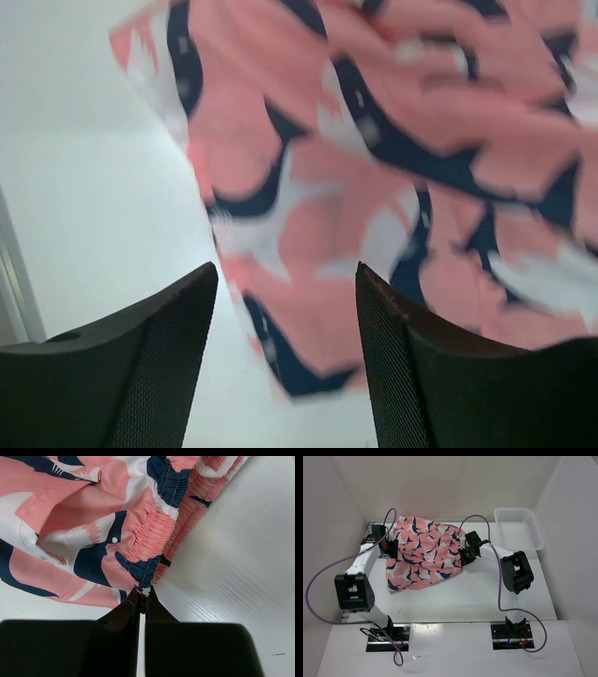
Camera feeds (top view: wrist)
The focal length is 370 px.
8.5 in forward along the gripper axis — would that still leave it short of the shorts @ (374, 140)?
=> No
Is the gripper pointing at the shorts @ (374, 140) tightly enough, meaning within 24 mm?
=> No
